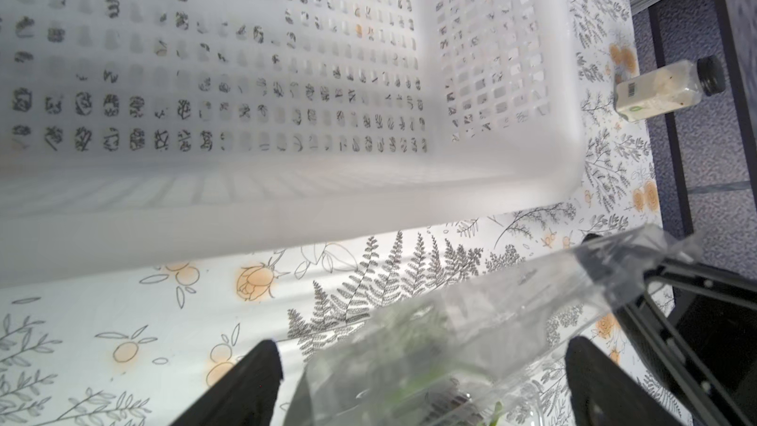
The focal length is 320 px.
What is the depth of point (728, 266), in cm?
45.0
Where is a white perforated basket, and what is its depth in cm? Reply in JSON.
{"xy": [252, 70], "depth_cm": 19.2}
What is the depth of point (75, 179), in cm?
14.6
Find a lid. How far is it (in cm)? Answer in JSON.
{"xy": [711, 76], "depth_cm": 35.6}
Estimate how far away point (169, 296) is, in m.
0.159
